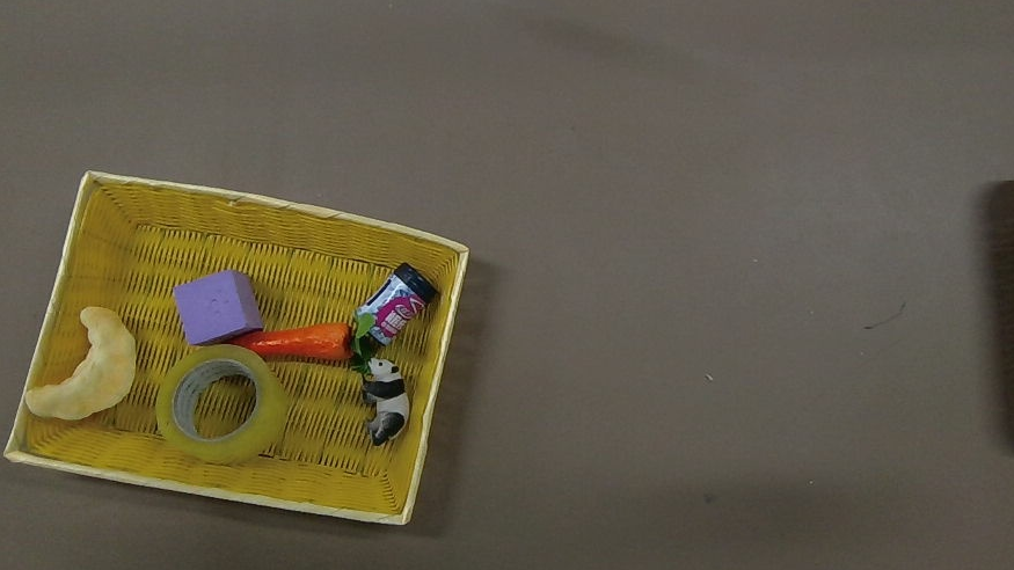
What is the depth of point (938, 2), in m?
0.929
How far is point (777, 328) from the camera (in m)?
0.875
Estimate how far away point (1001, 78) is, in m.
0.919
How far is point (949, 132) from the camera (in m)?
0.906
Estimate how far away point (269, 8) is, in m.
0.924
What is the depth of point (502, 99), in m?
0.906
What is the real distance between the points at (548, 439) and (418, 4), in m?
0.522
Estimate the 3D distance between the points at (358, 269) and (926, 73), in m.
0.685
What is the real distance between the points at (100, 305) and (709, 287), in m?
0.644
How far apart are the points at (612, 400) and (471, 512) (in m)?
0.193
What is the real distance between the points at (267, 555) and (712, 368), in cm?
50.9
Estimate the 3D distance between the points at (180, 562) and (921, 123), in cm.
93.3
